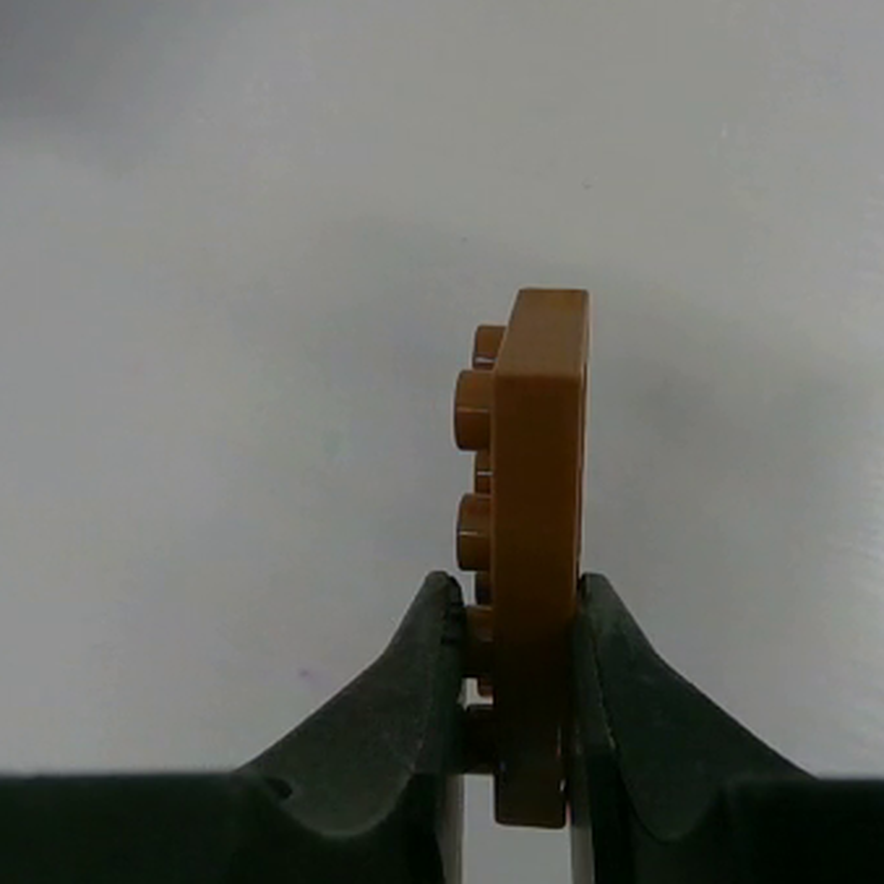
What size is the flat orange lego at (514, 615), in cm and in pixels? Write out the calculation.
True span ≈ 7.0 cm
Edges: (508, 821), (524, 289)
Span in the image = sqrt((524 - 508)^2 + (821 - 289)^2) = 532 px
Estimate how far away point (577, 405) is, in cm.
11.1
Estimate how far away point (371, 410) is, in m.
0.293
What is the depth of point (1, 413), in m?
0.327
